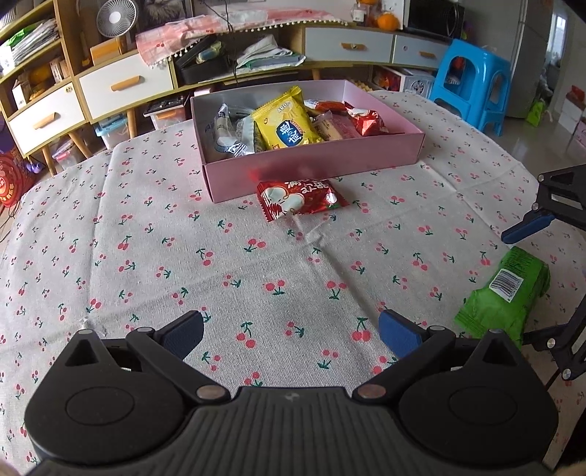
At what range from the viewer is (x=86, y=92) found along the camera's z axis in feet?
2.23

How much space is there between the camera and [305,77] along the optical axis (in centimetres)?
110.0

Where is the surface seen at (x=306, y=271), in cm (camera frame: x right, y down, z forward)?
(1.1, 1.7, 20.2)

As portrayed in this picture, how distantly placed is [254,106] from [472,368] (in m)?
0.41

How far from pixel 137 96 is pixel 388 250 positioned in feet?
3.50

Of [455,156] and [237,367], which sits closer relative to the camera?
[237,367]

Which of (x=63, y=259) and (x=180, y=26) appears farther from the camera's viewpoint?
(x=180, y=26)

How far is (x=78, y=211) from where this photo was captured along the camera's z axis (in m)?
0.25

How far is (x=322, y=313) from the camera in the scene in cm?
18.1

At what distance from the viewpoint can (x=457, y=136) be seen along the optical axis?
35.4 cm

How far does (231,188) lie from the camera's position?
242 mm

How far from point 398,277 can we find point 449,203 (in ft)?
0.42

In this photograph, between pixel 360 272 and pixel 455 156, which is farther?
pixel 455 156

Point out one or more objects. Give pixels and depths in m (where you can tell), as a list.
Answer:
- green packet (505, 292): 0.143 m
- blue plastic stool (473, 80)
- yellow packet (287, 123): 0.257 m
- pink box (314, 171): 0.261 m
- low cabinet (124, 84): 0.736 m
- red snack packet (300, 197): 0.226 m

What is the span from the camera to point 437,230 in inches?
9.19

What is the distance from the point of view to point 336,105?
30.7 centimetres

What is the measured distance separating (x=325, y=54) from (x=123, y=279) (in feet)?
3.87

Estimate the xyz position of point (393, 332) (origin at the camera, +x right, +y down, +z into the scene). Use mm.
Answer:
(48, 40, 118)
